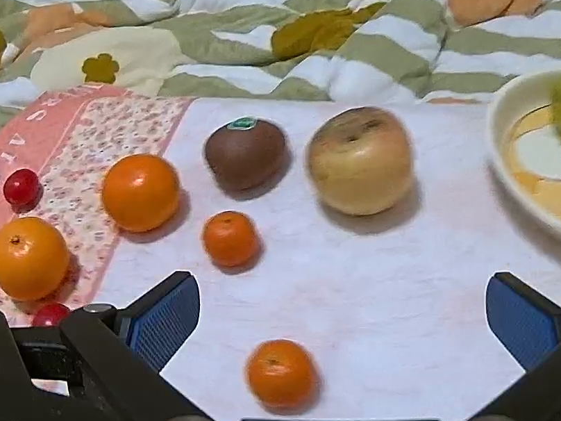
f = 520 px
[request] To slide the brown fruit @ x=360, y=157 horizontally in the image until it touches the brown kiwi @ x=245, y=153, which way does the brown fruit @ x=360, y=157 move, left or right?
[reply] Left
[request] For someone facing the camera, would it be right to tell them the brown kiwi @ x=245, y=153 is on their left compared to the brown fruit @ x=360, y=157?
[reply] No
